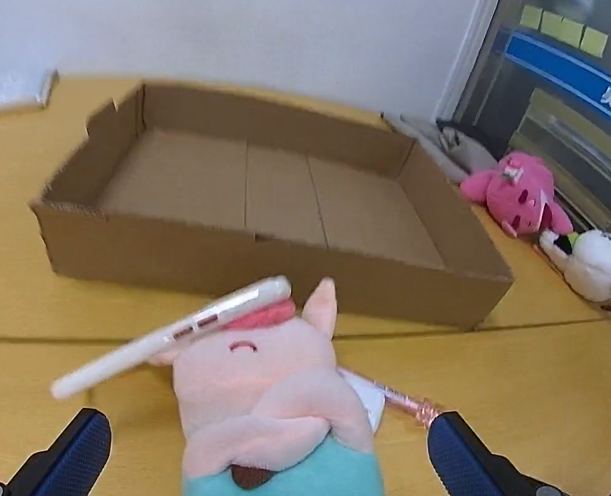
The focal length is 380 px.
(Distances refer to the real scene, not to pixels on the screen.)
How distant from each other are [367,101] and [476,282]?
0.866 m

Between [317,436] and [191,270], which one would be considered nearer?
[317,436]

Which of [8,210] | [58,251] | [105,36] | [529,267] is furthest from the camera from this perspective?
[105,36]

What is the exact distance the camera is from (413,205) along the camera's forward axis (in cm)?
56.7

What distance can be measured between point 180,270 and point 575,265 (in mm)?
650

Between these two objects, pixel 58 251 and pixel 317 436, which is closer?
pixel 317 436

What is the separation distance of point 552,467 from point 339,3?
103.1 cm

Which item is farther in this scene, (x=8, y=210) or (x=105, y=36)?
(x=105, y=36)

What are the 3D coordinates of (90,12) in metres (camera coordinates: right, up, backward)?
(-0.478, 0.582, -0.670)

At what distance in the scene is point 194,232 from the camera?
26.5 centimetres

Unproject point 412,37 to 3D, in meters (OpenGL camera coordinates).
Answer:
(0.317, 0.615, -0.954)

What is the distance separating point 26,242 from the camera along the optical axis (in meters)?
0.298

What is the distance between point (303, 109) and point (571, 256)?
1.738 feet

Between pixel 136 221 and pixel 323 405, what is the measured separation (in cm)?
18.3

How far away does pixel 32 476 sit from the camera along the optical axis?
0.059 metres

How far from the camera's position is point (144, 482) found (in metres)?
0.179

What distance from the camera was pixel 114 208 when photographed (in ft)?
1.177

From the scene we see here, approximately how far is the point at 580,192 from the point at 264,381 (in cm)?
100.1

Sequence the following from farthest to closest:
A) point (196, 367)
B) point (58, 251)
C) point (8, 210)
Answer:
1. point (8, 210)
2. point (58, 251)
3. point (196, 367)

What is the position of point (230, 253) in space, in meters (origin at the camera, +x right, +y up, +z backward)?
(-0.056, -0.004, -0.282)

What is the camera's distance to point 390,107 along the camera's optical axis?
3.589 feet

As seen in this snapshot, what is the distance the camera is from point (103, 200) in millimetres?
367

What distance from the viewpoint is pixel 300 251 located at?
11.19 inches
